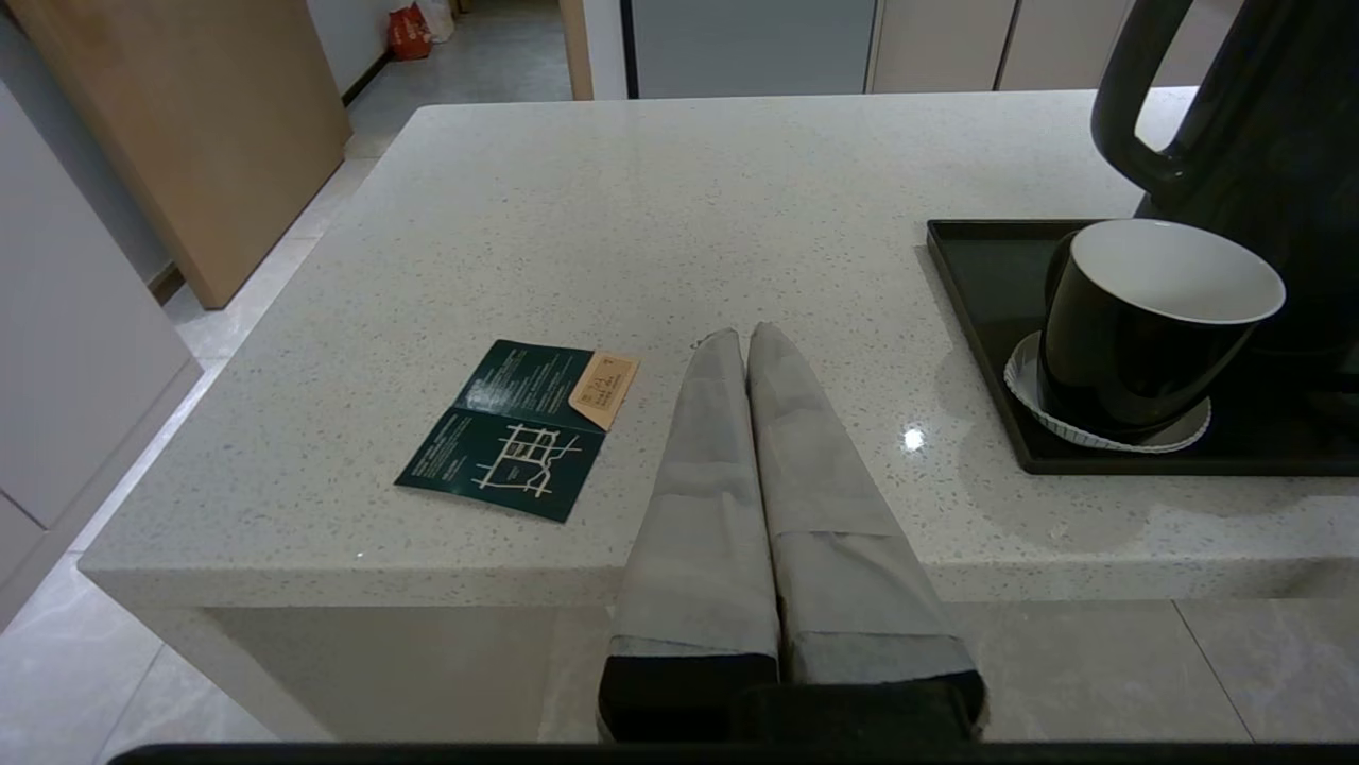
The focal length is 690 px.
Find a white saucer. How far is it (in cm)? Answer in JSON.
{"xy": [1186, 428], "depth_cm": 35.9}
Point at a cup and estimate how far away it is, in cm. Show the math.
Position in the image: (1163, 293)
Opposite edges: (1123, 439), (1182, 225)
Size in the image = sqrt((1182 - 1123)^2 + (439 - 225)^2) = 222 px
True size ≈ 11.4 cm
Distance from the camera = focal length * true size / size in the image = 690 * 11.4 / 222 = 35.4 cm
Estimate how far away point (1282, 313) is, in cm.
38.9
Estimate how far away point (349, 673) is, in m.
0.43
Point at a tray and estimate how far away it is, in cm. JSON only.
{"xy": [1271, 439], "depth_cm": 36.4}
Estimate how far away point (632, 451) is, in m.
0.38
